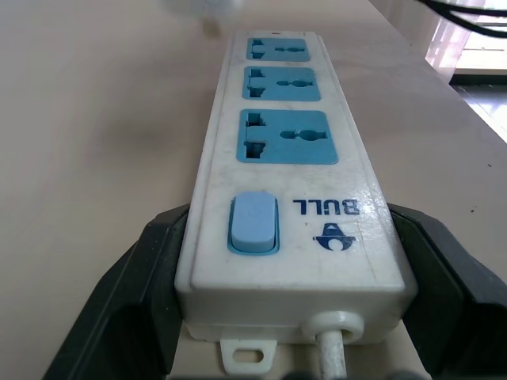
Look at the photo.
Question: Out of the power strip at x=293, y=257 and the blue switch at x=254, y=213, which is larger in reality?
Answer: the power strip

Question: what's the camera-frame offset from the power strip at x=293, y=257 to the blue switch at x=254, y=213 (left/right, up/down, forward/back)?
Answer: left by 9 millimetres; up by 10 millimetres; forward by 5 millimetres

